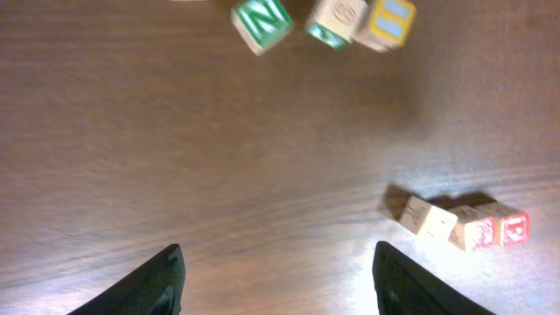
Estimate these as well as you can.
### From the tips of the fingers, how far forward along the approach axis is the green-lettered block at (261, 20)?
(A) 5.8 cm
(B) 9.2 cm
(C) 14.5 cm
(C) 14.5 cm

### How far to the side of the end effector does the green-lettered block at (261, 20) lie (cm)?
Left 1.3 cm.

### Looking at the wrist feed, should the fingers be moved up or down to point at the green-lettered block at (261, 20)?
(A) up
(B) down
(A) up

